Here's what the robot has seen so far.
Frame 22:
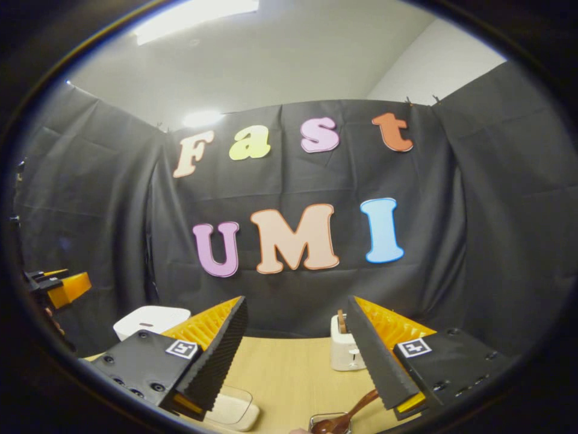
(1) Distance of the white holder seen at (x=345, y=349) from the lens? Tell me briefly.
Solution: 393 mm or so.
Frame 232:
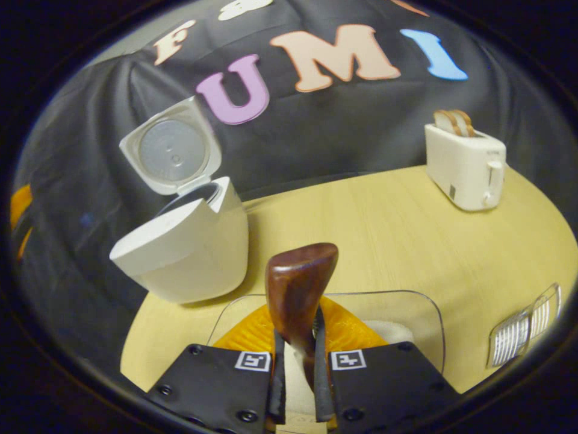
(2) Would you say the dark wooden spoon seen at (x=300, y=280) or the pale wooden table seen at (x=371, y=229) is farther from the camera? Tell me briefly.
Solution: Probably the pale wooden table.
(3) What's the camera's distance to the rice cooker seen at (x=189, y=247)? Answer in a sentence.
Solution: The depth is 221 mm.
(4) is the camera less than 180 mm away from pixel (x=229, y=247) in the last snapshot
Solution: No
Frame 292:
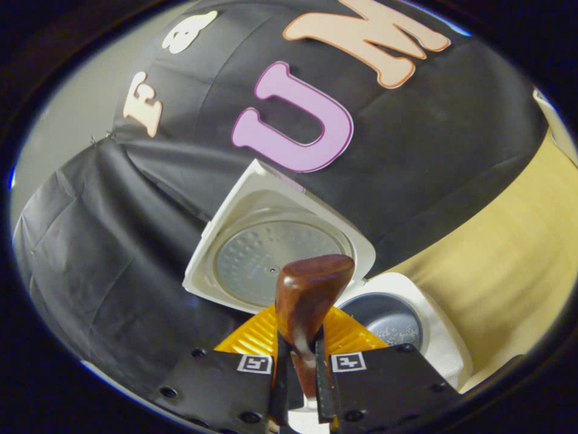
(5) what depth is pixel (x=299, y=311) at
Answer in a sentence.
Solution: It's 72 mm away.
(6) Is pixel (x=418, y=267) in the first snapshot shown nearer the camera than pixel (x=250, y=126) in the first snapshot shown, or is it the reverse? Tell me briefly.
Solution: Closer: pixel (x=418, y=267) in the first snapshot shown
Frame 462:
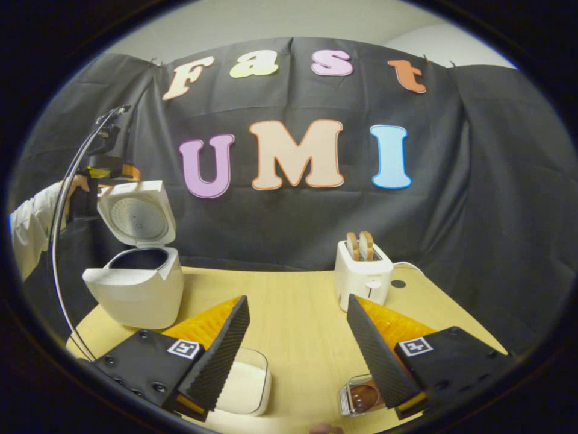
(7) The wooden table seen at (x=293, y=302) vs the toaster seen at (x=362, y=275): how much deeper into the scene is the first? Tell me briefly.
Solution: Around 106 mm deeper.
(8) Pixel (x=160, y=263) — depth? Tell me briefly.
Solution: Roughly 471 mm.
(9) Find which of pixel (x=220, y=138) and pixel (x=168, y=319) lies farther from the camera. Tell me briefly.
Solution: Looks like pixel (x=220, y=138).
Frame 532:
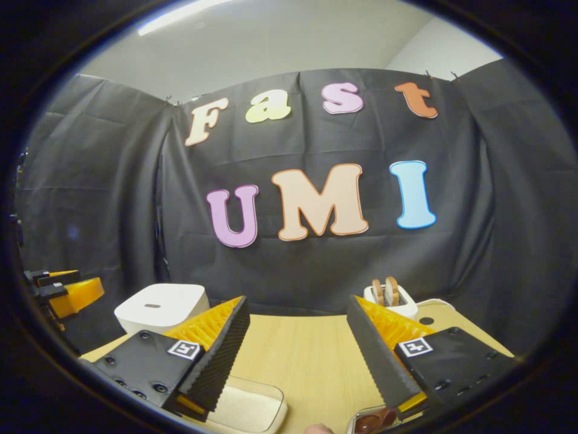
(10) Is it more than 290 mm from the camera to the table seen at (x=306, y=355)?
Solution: Yes
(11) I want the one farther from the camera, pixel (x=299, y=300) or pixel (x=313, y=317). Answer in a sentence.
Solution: Pixel (x=299, y=300) is further.
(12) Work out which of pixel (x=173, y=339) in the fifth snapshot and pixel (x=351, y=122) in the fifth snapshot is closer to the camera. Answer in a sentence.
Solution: It looks like pixel (x=173, y=339) in the fifth snapshot is nearer.
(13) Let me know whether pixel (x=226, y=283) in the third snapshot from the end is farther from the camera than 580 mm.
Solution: No
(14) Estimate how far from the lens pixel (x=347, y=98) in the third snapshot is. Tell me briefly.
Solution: Close to 318 mm.
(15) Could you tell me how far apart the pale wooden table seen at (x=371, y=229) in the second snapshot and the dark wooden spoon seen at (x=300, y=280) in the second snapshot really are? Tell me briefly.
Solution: Approximately 326 mm.
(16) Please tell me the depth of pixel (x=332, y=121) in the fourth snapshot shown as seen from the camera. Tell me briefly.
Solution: Somewhere near 674 mm.
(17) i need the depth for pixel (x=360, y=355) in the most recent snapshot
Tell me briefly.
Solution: 373 mm or so.
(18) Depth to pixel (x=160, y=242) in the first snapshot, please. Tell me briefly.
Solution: Around 871 mm.
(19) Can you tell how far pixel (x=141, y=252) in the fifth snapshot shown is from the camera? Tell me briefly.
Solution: Around 828 mm.
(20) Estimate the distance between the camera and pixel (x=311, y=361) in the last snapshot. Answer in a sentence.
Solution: Pixel (x=311, y=361) in the last snapshot sits about 382 mm away.
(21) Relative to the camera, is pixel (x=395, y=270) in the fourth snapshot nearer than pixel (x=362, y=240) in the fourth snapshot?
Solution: No
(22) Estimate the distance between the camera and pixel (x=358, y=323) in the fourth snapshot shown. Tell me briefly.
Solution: Depth: 107 mm.
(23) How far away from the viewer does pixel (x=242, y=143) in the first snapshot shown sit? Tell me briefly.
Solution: Estimated at 916 mm.
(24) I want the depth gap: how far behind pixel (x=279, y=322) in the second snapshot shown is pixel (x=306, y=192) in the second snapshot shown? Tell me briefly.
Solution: Looks like 506 mm.
